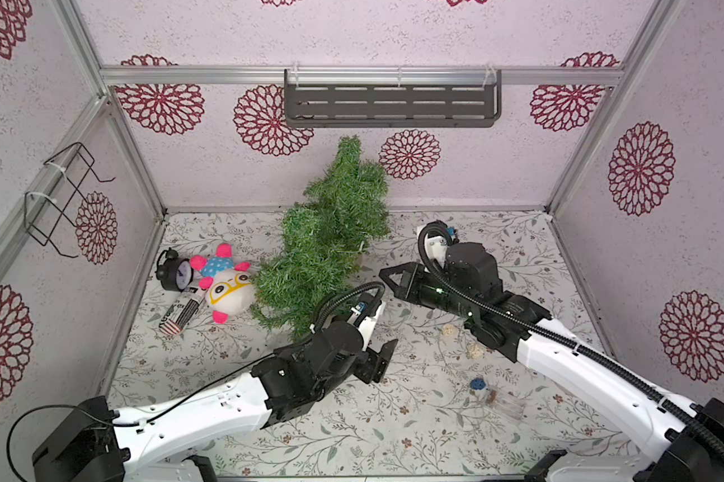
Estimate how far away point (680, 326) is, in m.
0.828
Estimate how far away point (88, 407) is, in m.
0.440
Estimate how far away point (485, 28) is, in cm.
88.8
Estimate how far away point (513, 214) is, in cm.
123.3
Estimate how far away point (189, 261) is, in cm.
103.8
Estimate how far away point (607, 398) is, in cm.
47.0
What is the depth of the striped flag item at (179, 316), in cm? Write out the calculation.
Physical span: about 10.0 cm
Opposite edges: (165, 334), (193, 298)
Span in the image = sqrt((193 - 165)^2 + (334 - 298)^2) = 46 px
Focal length: about 420 px
Depth = focal length * physical span / span in the image = 420 * 10.0 / 46 = 91.3 cm
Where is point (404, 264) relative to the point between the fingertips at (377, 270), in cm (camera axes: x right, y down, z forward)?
4.2, -1.3, -5.0
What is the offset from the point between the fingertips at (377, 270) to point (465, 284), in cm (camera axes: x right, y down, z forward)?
11.1, 1.1, -16.8
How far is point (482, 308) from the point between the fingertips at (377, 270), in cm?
22.1
